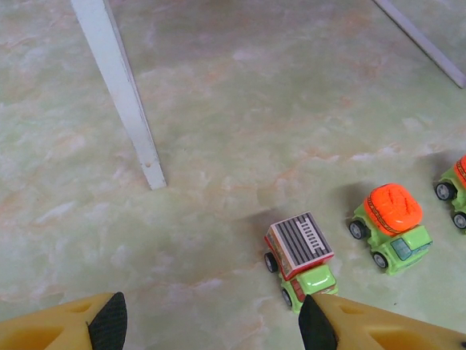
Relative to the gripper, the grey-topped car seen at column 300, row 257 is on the right.
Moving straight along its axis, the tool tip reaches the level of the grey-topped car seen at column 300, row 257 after 2.5 in.
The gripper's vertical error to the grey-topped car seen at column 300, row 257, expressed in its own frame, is 1.7 in down.
